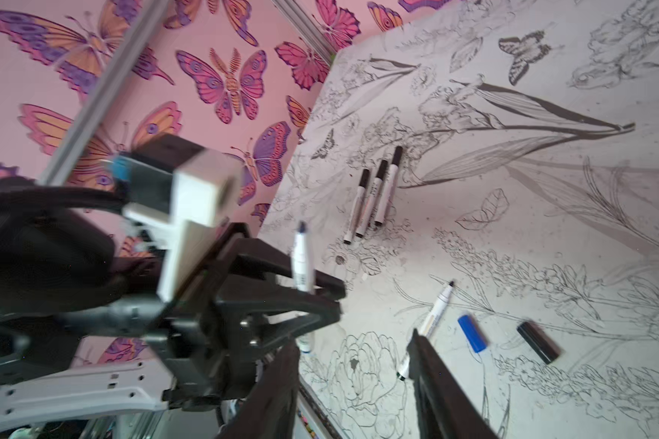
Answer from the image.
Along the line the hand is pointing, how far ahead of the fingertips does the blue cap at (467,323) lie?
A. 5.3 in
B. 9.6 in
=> A. 5.3 in
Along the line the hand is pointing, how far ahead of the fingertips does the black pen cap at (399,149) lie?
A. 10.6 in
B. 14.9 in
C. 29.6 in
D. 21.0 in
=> B. 14.9 in
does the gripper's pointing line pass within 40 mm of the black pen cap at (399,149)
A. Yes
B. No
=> B. No
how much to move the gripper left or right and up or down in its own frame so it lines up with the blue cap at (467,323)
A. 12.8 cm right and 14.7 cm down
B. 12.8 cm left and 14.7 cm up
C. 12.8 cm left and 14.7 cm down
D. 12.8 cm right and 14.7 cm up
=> A. 12.8 cm right and 14.7 cm down
